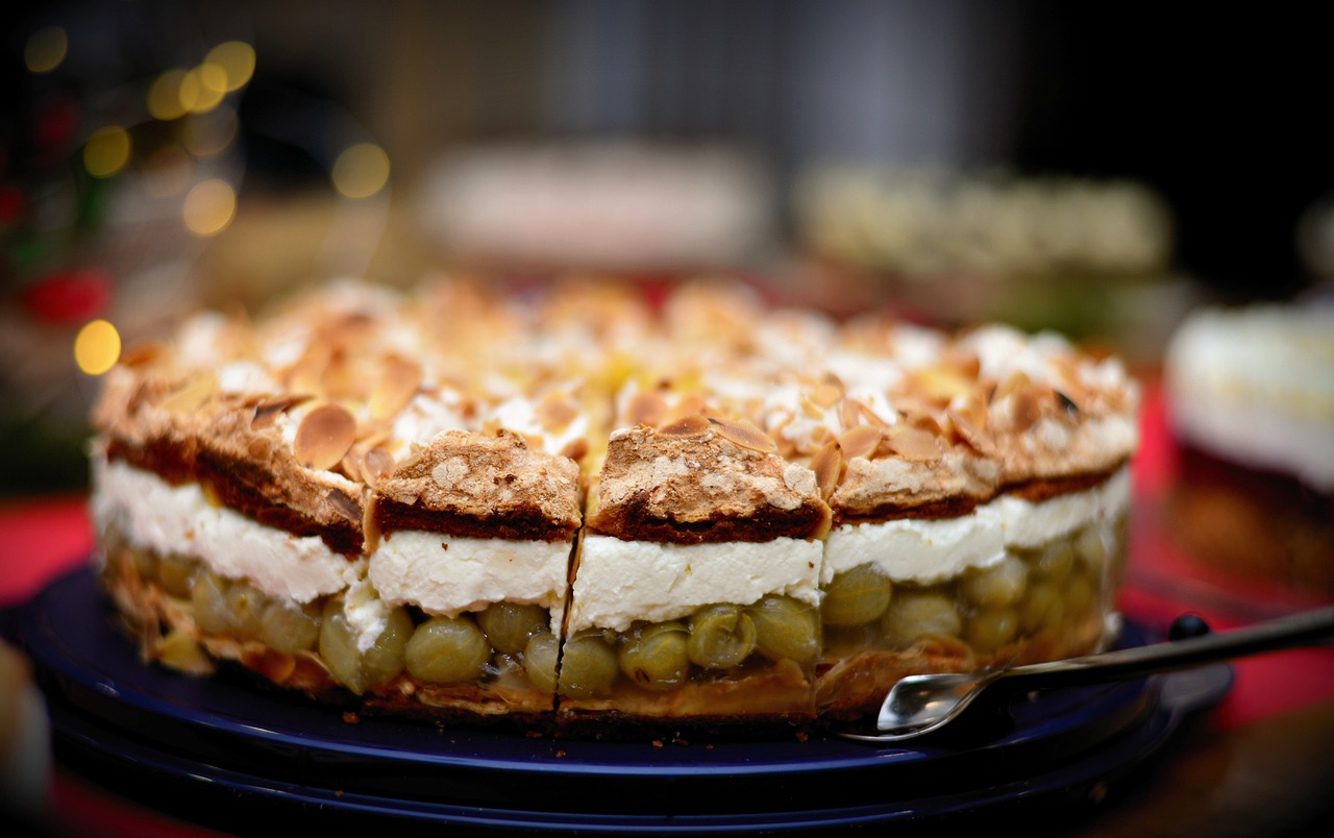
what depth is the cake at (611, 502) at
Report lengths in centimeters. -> approx. 40.6 cm
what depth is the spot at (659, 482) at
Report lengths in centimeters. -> approx. 40.8 cm
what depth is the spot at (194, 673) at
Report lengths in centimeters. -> approx. 44.4 cm
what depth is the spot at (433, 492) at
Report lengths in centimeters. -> approx. 40.7 cm
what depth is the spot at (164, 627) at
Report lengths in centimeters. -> approx. 45.5 cm
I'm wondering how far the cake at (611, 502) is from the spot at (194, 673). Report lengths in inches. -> approx. 4.8 in
